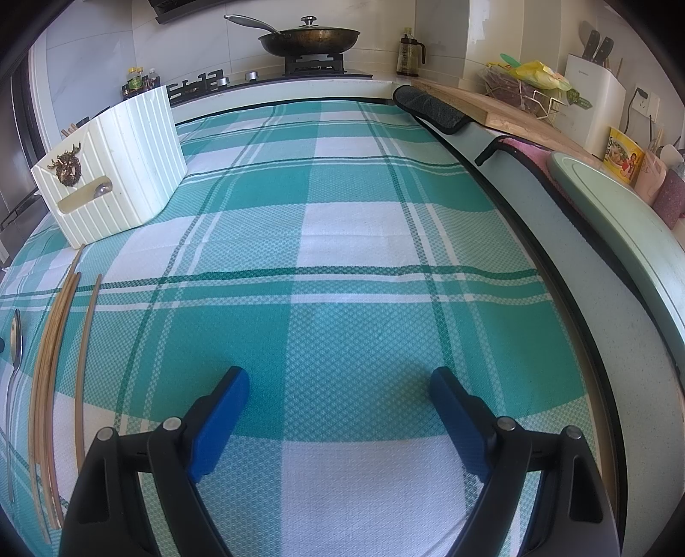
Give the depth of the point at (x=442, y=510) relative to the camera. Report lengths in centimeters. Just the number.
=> 7.6
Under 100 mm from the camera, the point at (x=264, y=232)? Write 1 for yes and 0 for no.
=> 0
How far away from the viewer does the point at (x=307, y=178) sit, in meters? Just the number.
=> 0.234
